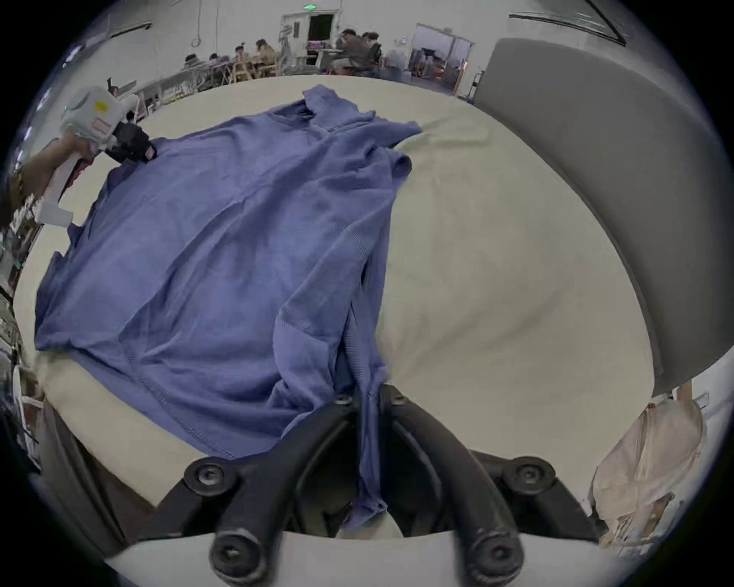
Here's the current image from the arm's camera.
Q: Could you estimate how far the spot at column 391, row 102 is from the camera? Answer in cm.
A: ~49.3 centimeters
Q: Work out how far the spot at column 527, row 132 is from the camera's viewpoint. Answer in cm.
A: ~51.4 centimeters
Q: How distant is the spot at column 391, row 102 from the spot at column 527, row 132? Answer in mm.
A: ~533 millimeters
